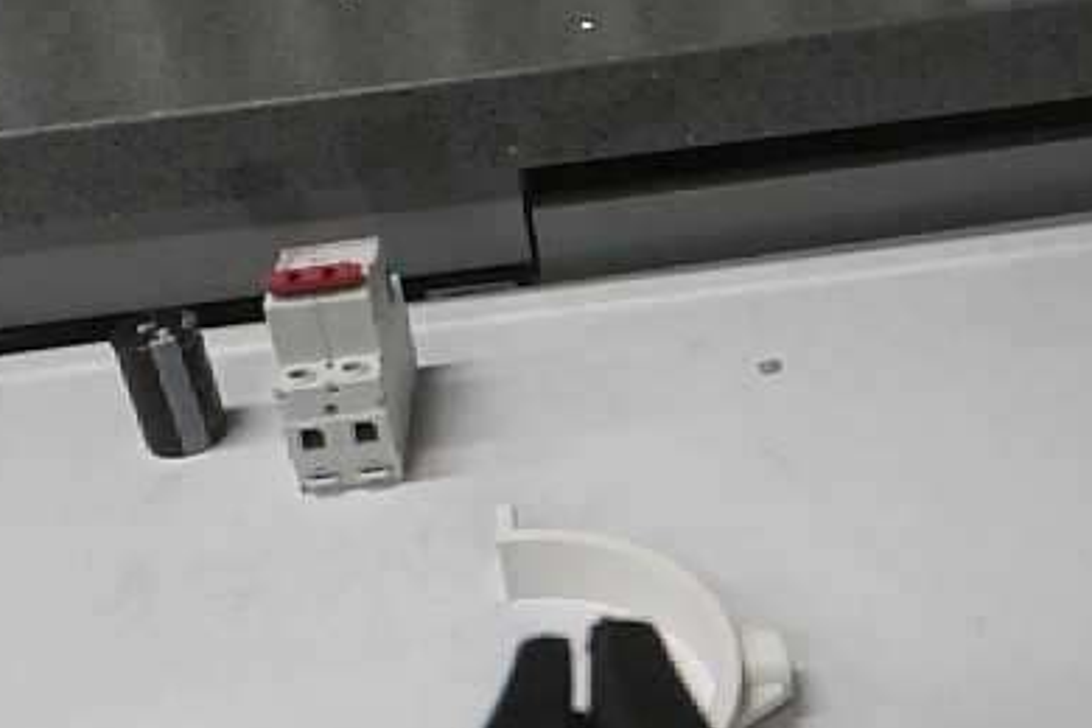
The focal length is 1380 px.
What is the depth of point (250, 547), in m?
0.440
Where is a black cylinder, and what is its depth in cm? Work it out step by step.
Position in the image: (158, 348)
Edges: (150, 315), (191, 455)
Span in the image = √((191 − 150)² + (455 − 315)²) = 146 px
Physical span ≈ 5.1 cm
Distance = focal length × physical span ÷ span in the image = 1380 × 5.1 ÷ 146 = 48.2 cm
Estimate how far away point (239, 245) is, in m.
0.562
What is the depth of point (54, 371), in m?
0.564
